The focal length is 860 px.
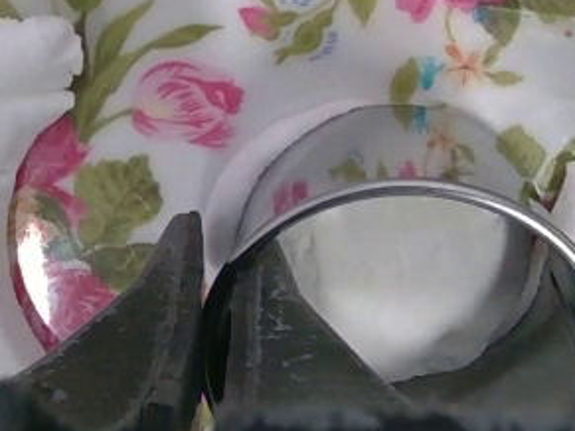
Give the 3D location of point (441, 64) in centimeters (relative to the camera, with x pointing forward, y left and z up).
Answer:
(14.5, -2.6, 2.6)

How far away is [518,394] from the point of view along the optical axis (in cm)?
14.6

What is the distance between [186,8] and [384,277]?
0.189 feet

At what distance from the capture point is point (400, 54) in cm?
14.5

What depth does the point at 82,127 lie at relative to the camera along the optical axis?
0.501 feet

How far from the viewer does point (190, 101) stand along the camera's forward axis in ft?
0.490

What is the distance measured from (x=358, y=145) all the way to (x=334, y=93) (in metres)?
0.014

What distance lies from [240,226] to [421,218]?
32 millimetres

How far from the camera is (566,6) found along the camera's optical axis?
0.453ft

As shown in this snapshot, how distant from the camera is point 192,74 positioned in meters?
0.147

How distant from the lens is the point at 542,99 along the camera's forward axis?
0.147 metres

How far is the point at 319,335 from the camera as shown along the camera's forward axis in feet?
0.311

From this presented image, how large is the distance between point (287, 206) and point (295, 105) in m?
0.022

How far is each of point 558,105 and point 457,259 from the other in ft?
0.105

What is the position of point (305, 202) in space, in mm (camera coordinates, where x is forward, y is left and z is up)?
(132, -3, 2)

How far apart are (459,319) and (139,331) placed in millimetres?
76

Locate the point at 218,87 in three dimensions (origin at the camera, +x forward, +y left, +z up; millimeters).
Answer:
(148, 12, 22)

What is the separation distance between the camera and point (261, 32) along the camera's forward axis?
0.471ft
